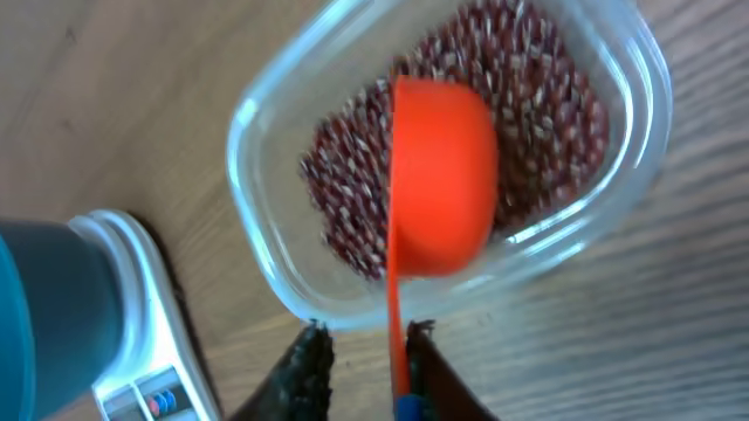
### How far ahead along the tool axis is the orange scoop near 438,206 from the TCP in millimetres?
31 millimetres forward.

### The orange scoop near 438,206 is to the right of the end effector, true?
yes

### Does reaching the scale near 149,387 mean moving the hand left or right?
Left, judging by the image.

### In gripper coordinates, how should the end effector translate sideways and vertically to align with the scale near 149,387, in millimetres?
In the tool frame, pointing the fingers straight at the scale near 149,387 calls for a shift of 192 millimetres to the left and 203 millimetres down.

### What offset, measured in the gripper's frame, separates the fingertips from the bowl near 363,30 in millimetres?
Travel 4 millimetres to the left, 73 millimetres up and 96 millimetres forward.

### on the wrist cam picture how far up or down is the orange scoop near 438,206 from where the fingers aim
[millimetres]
Jog 25 millimetres up.

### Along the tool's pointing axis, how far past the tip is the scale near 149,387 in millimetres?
That'd be 157 millimetres.

